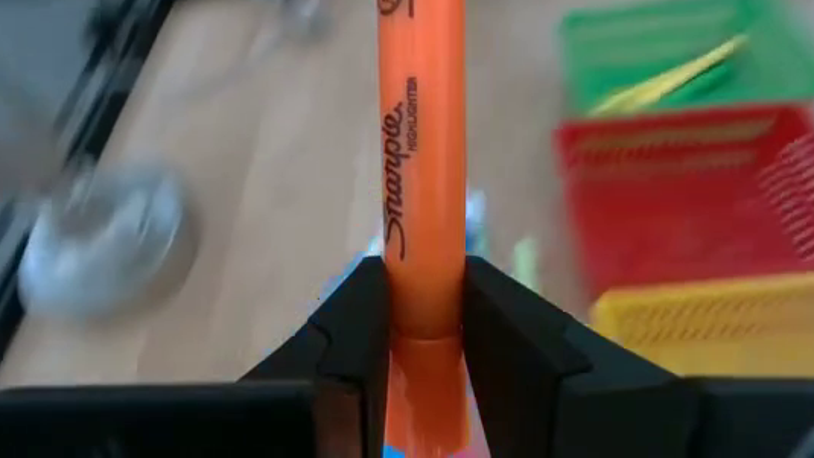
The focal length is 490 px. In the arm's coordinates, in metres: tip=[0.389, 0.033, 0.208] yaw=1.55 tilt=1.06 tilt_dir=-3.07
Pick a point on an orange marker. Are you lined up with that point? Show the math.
Orange marker: at (417, 124)
Spot straight below the gripper: (417, 274)
Error right in the picture ~ 0.005 m
Error up in the picture ~ 0.014 m
Picture right, in the arm's axes = (cos(yaw), sin(yaw)) = (cos(1.55), sin(1.55)) = (0.021, 1.000)
Picture up, in the arm's axes = (-sin(yaw), cos(yaw)) = (-1.000, 0.021)
Move = error right * picture right + error up * picture up = 0.005 * (0.021, 1.000) + 0.014 * (-1.000, 0.021) = (-0.014, 0.005) m
New position = tip + move = (0.389, 0.033) + (-0.014, 0.005) = (0.375, 0.038) m
Length of the move = sqrt((-0.014)**2 + 0.005**2) = 0.015 m
Lined up (within 0.02 m)? 0.015 < 0.02, so yes
